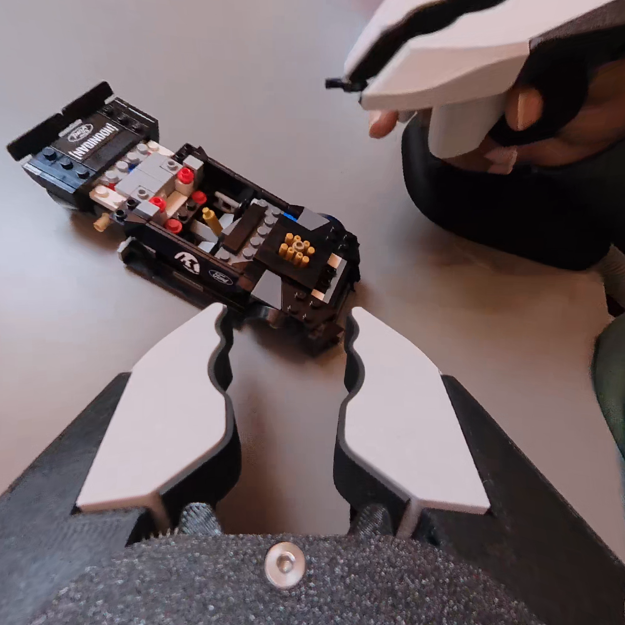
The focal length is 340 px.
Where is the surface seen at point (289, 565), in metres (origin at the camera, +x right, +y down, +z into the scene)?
(-0.004, 0.039, 0.049)

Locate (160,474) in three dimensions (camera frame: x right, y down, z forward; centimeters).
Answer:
(-2.9, 3.2, 6.1)

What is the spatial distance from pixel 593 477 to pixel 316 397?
177 mm

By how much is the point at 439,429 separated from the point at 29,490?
8.3 cm

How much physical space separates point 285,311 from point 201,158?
0.310ft

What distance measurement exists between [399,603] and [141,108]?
26.8 centimetres

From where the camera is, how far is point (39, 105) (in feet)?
0.621

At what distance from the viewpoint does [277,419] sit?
15.7 cm

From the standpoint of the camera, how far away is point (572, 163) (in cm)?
23.4

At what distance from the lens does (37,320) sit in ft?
0.460

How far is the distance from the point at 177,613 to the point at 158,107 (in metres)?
0.260

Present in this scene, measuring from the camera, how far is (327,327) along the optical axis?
0.548 feet

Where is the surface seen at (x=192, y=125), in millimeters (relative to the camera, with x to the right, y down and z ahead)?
(-79, -121, 222)

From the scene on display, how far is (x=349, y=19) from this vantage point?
352mm

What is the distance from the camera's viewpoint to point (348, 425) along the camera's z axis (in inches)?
2.97

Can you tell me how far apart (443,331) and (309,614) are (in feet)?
0.636

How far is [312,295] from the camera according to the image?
0.544 feet

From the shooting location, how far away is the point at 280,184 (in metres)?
0.225
